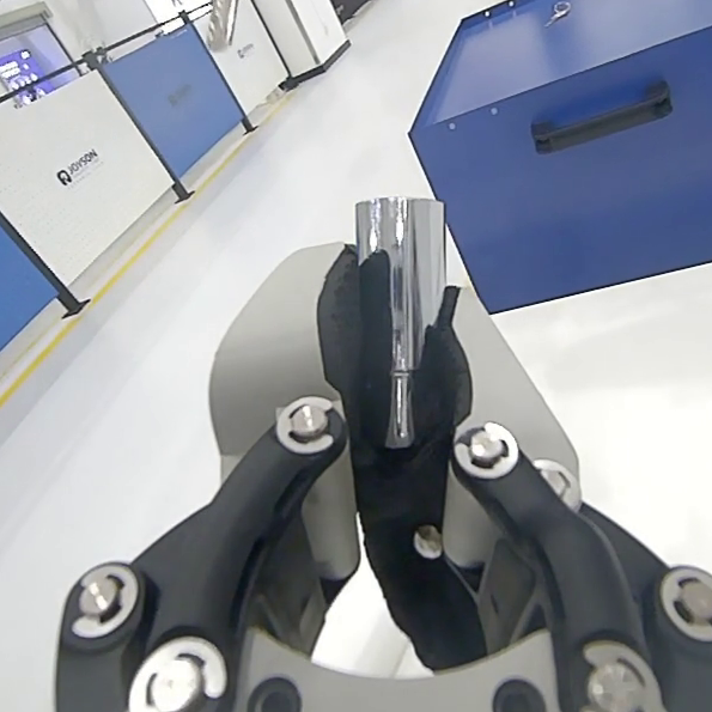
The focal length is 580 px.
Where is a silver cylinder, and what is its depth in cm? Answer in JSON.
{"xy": [403, 230], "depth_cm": 11.7}
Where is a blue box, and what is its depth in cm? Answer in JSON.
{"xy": [615, 125], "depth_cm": 58.1}
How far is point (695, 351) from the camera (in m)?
0.51
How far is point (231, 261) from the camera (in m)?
2.90
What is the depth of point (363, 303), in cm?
11.7
